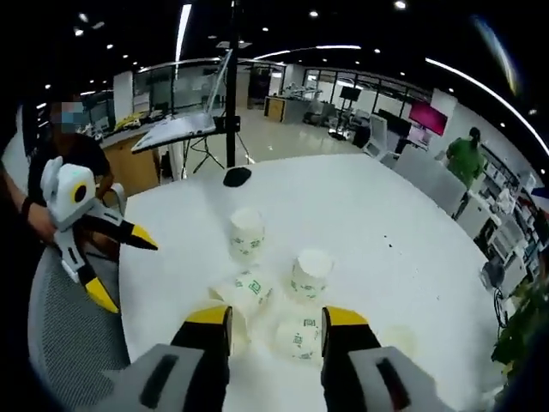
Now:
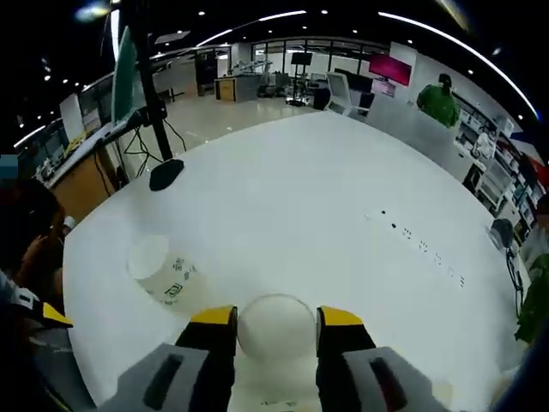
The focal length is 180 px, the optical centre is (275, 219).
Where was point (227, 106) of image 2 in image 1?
[273, 124]
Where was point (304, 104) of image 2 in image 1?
[344, 138]
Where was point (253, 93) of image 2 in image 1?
[299, 118]
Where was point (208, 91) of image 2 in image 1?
[256, 105]
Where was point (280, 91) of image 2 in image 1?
[325, 121]
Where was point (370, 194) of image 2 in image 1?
[380, 225]
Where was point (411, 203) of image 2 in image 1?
[410, 238]
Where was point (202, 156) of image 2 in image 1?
[266, 170]
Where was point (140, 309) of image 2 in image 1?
[211, 260]
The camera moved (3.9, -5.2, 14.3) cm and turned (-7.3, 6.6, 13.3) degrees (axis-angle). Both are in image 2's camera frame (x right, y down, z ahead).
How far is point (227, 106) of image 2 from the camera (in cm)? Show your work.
Same point in image 1: (273, 124)
Lens distortion: too large to triangulate
Depth by eye ≈ 354.9 cm
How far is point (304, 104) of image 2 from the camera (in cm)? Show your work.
Same point in image 1: (344, 138)
Lens distortion: too large to triangulate
Depth by eye ≈ 354.7 cm
